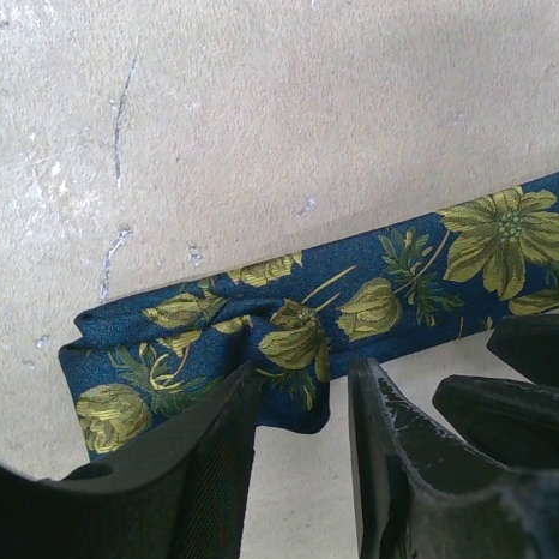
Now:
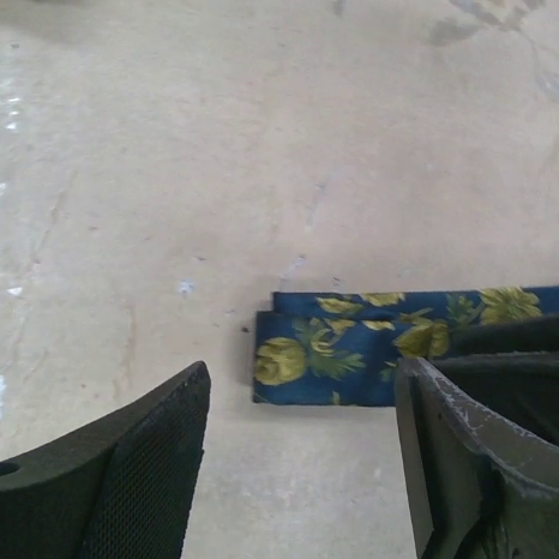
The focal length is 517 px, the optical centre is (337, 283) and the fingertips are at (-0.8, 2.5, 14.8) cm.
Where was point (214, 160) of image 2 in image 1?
out of view
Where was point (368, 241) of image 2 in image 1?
[231, 171]
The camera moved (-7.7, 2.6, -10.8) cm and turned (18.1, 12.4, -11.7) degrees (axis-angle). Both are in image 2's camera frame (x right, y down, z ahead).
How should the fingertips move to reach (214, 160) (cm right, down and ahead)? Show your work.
In image 1: out of view, so can't triangulate
Depth by eye ≈ 22.9 cm
Right of the camera = (x − centre x) × depth ÷ focal length = (214 − 337) × 22.9 ÷ 517 = -5.4 cm
Down from the camera = (y − centre y) × depth ÷ focal length = (160 − 283) × 22.9 ÷ 517 = -5.4 cm
From the fingertips = (right, down, depth) − fingertips = (-5.4, -5.4, 22.9) − (-0.8, 2.5, 14.8) = (-4.6, -7.9, 8.1) cm
Between the fingers? no
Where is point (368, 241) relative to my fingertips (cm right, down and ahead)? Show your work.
In image 1: (231, 171)
Lens distortion: small
With the camera's turn undone = (231, 171) rotated by (-18.1, -12.4, 11.7) degrees = (121, 302)
Shift in x = 121 − 368 = -247 px
Pixels from centre = 121 − 337 = -216 px
Depth = (focal length × move right − pixels from centre × move ahead) ÷ shift = (517 × (-7.7) − (-216) × (-10.8)) ÷ (-247) = (-3980.9 − 2332.8) ÷ (-247) = -6313.7 ÷ (-247) = 25.6 cm
Right of the camera = (x − centre x) × depth ÷ focal length = (368 − 337) × 25.6 ÷ 517 = 1.5 cm
Down from the camera = (y − centre y) × depth ÷ focal length = (241 − 283) × 25.6 ÷ 517 = -2.1 cm
From the fingertips = (right, down, depth) − fingertips = (1.5, -2.1, 25.6) − (-0.8, 2.5, 14.8) = (2.3, -4.6, 10.8) cm
Between the fingers? no
